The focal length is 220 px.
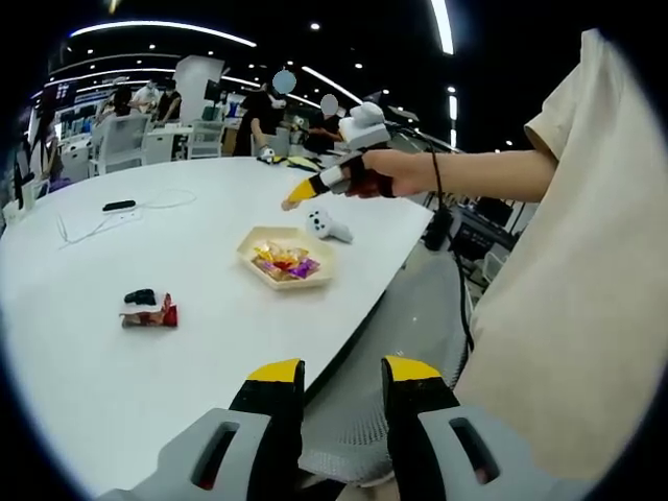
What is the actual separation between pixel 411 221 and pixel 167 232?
1.052 meters

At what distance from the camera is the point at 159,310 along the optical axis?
0.210 meters

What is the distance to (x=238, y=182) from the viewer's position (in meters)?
0.808

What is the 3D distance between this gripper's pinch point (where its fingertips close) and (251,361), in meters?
0.193

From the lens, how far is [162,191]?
1.806 feet

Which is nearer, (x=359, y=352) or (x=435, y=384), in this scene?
(x=435, y=384)

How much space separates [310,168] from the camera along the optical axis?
4.478 ft

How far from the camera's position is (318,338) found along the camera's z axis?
327 mm

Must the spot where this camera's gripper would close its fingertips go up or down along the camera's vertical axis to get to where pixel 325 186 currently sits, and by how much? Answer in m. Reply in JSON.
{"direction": "up", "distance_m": 0.155}

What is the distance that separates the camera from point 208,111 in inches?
103.50

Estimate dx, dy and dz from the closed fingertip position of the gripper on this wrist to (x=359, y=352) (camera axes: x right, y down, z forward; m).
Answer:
(0.037, 0.109, 0.219)

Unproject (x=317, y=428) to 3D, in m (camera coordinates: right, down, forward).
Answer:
(-0.025, 0.201, 0.201)

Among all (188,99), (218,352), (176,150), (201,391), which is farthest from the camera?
(188,99)

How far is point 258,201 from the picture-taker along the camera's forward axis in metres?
0.693

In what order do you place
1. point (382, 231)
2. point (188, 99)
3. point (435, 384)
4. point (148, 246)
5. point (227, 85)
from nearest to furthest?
1. point (435, 384)
2. point (148, 246)
3. point (382, 231)
4. point (188, 99)
5. point (227, 85)

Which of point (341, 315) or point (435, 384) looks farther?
point (341, 315)

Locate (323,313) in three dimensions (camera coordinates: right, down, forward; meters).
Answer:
(-0.028, 0.099, 0.375)

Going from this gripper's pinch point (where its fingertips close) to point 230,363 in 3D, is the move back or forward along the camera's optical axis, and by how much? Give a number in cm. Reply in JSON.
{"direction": "forward", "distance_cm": 11.3}

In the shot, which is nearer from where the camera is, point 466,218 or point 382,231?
point 382,231

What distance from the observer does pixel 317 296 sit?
40.9 centimetres

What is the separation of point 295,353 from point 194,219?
1.430ft

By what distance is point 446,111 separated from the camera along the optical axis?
3648mm

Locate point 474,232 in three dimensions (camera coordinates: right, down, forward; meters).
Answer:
(1.733, -0.309, 2.450)

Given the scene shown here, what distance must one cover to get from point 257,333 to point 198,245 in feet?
0.831

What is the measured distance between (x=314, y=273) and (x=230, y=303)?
0.589ft

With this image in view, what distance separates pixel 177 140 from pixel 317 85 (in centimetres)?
358.5

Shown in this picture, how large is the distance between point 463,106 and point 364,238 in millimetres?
4477
